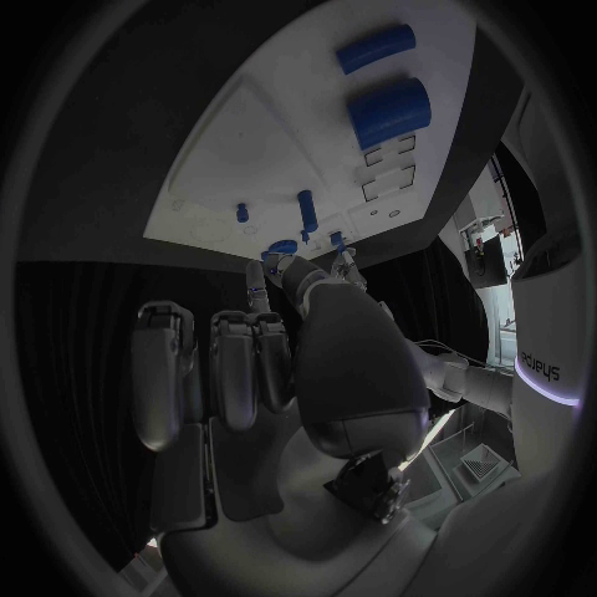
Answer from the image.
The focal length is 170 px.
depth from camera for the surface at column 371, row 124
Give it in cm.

Close to 9 cm.

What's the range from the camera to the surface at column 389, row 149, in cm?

Its depth is about 13 cm.

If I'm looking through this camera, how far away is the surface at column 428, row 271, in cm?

Roughly 112 cm.

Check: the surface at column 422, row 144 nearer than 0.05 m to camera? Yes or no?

No

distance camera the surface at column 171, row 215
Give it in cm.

16 cm.

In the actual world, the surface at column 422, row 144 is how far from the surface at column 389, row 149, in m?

Close to 0.05 m.

